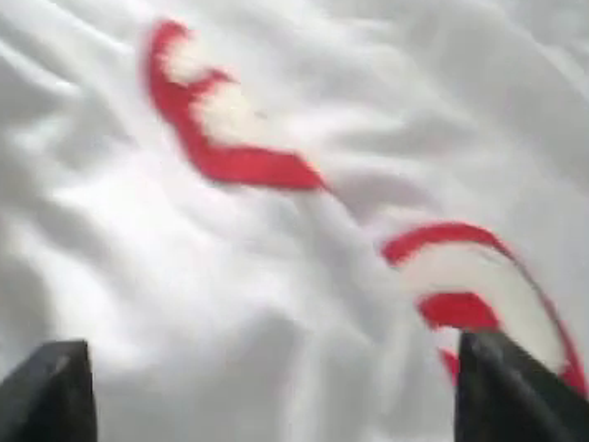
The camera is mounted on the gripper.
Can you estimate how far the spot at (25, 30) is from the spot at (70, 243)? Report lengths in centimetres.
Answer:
7.3cm.
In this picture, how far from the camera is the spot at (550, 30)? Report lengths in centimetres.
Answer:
33.8cm.
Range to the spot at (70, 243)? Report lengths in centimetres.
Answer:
24.8cm.
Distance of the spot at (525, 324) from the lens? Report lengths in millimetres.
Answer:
304mm.
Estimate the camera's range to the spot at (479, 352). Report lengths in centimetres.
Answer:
10.9cm.
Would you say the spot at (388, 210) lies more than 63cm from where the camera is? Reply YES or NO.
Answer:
NO.
